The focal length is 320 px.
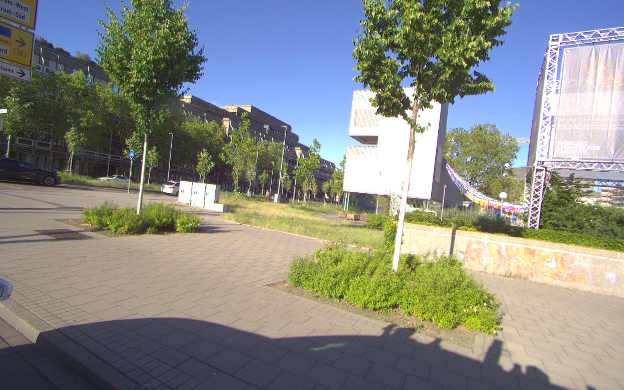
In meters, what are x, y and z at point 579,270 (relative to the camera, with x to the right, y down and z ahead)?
(5.83, 1.41, 7.04)

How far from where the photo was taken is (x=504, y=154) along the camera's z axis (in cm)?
6663

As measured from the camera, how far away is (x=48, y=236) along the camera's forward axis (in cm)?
648

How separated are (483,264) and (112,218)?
9.12m

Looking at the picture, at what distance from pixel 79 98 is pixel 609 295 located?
64.4 meters

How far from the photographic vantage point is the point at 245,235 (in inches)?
366

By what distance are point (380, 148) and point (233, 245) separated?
28.7 meters

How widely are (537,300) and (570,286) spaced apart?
7.06 ft

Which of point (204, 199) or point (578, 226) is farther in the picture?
point (204, 199)

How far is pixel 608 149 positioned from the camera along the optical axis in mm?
11920

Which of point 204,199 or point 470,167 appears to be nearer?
point 204,199

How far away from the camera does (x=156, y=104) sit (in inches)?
354

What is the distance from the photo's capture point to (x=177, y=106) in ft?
29.5

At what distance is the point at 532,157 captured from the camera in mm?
15554

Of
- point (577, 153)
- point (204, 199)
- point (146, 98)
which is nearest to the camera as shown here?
point (146, 98)

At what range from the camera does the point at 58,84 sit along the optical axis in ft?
166

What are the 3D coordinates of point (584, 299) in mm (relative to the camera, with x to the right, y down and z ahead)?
(5277, 1802, 6252)

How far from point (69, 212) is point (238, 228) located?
5467 mm

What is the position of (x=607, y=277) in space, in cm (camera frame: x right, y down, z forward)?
(625, 151, 681)

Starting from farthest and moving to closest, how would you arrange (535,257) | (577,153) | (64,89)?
(64,89) → (577,153) → (535,257)

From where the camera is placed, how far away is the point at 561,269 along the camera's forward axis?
721 cm

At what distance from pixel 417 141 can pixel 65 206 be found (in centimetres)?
1306

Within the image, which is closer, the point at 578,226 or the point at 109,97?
the point at 578,226
